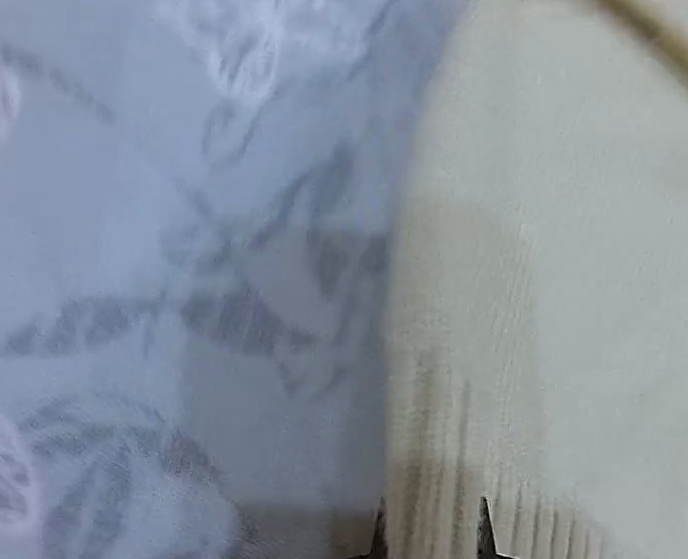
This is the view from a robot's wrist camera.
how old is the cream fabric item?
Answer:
can't tell from the photo
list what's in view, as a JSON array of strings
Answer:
["cream fabric item with a ribbed part", "grey-blue floral fabric", "two dark gripper tips"]
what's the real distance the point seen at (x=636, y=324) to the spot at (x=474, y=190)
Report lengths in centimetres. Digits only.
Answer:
7.1
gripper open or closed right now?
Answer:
open
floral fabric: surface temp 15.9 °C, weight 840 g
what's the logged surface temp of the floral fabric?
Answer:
The floral fabric's logged surface temp is 15.9 °C.
